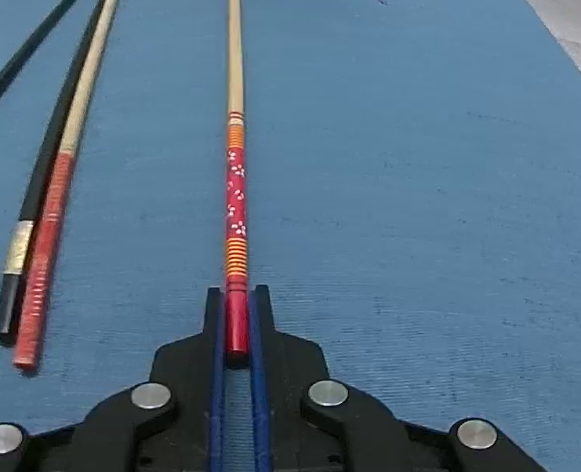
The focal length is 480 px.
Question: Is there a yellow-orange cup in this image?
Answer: No

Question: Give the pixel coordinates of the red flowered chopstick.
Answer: (234, 130)

